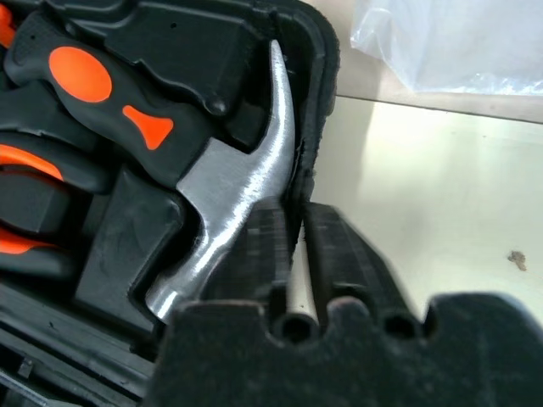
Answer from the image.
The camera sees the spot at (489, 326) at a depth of 5 centimeters.
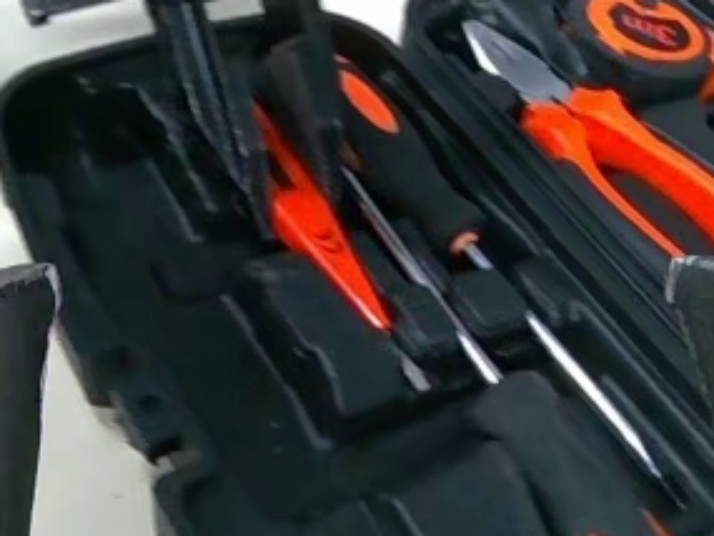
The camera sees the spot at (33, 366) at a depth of 9 centimeters.
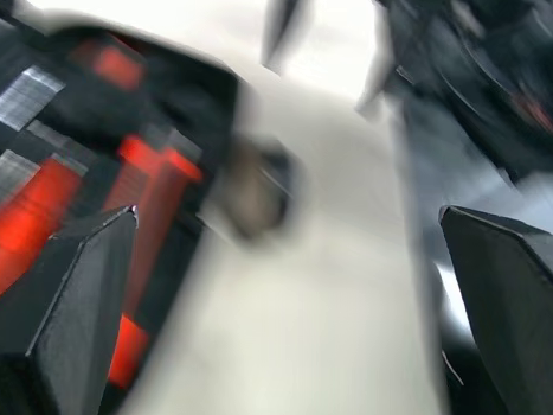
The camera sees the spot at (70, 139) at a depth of 23 centimeters.
